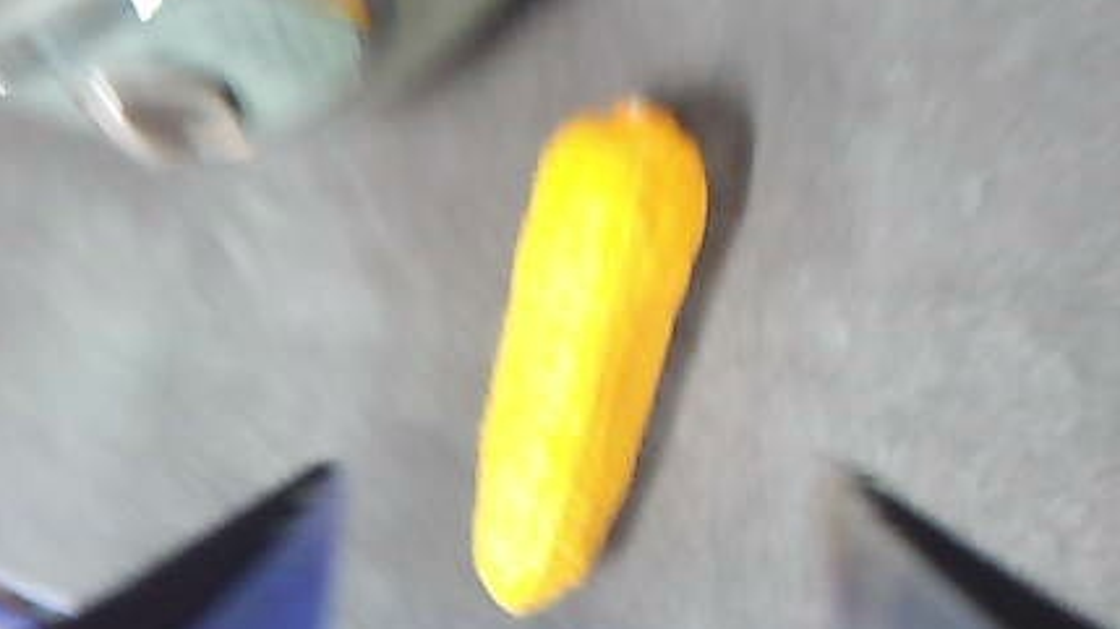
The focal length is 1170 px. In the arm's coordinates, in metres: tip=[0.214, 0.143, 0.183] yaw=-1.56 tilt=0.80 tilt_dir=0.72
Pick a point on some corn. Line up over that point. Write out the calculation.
Corn: at (617, 210)
Going straight down, the gripper lands at: (1027, 534)
Error right in the image ≈ -0.080 m
Error up in the image ≈ 0.075 m
Image right, in the arm's axes = (cos(yaw), sin(yaw)) = (cos(-1.56), sin(-1.56)) = (0.011, -1.000)
Image up, in the arm's axes = (-sin(yaw), cos(yaw)) = (1.000, 0.011)
Move = error right × image right + error up × image up = -0.080 × (0.011, -1.000) + 0.075 × (1.000, 0.011) = (0.074, 0.081) m
Target = tip + move = (0.214, 0.143) + (0.074, 0.081) = (0.288, 0.224) m
Length of the move = √(0.074² + 0.081²) = 0.110 m
Lined up before moving (within 0.02 m)? 0.110 ≥ 0.02, so no
